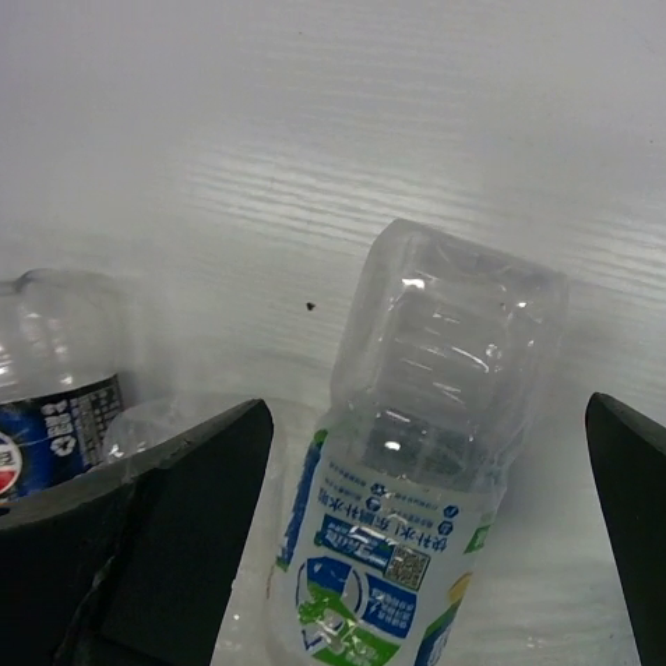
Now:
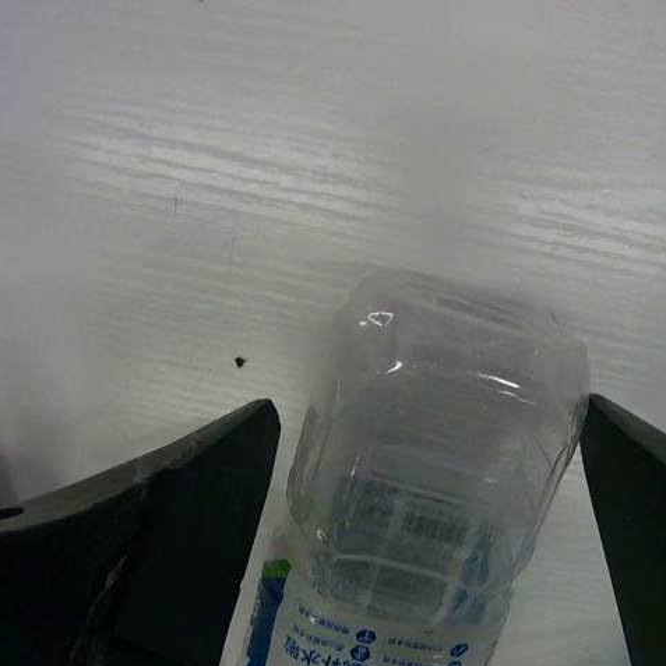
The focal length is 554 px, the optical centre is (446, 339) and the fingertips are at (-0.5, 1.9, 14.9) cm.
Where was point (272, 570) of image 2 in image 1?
[315, 441]
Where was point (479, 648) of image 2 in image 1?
[469, 516]
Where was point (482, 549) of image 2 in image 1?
[475, 432]
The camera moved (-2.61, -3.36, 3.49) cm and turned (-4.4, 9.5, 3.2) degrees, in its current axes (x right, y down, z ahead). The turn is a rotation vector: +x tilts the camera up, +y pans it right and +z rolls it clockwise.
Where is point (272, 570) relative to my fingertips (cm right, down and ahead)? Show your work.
In image 1: (315, 441)
Lens distortion: small
With the camera's turn undone = (315, 441) rotated by (4.4, -9.5, -3.2) degrees = (220, 412)
Shift in y = 412 - 570 = -158 px
Pixels from centre = 412 - 339 = 73 px
Depth = (focal length · move down - pixels from centre · move ahead) / shift = (554 · (-3.36) - 73 · 3.49) / (-158) = (-1861.44 - 254.77) / (-158) = -2116.21 / (-158) = 13.4 cm
Right of the camera = (x - centre x) · depth / focal length = (272 - 446) · 13.4 / 554 = -4.2 cm
Down from the camera = (y - centre y) · depth / focal length = (570 - 339) · 13.4 / 554 = 5.6 cm
From the fingertips = (right, down, depth) - fingertips = (-4.2, 5.6, 13.4) - (-0.5, 1.9, 14.9) = (-3.7, 3.7, -1.5) cm
Is that point where the fingertips would close? maybe
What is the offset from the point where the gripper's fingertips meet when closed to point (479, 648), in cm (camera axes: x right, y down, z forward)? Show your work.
In image 1: (469, 516)
Lens distortion: small
With the camera's turn undone = (469, 516) rotated by (4.4, -9.5, -3.2) degrees = (386, 472)
Shift in y = 472 - 648 = -176 px
Pixels from centre = 472 - 339 = 133 px
Depth = (focal length · move down - pixels from centre · move ahead) / shift = (554 · (-3.36) - 133 · 3.49) / (-176) = (-1861.44 - 464.17) / (-176) = -2325.61 / (-176) = 13.2 cm
Right of the camera = (x - centre x) · depth / focal length = (479 - 446) · 13.2 / 554 = 0.8 cm
Down from the camera = (y - centre y) · depth / focal length = (648 - 339) · 13.2 / 554 = 7.4 cm
From the fingertips = (right, down, depth) - fingertips = (0.8, 7.4, 13.2) - (-0.5, 1.9, 14.9) = (1.3, 5.5, -1.7) cm
Is that point where the fingertips would close? no
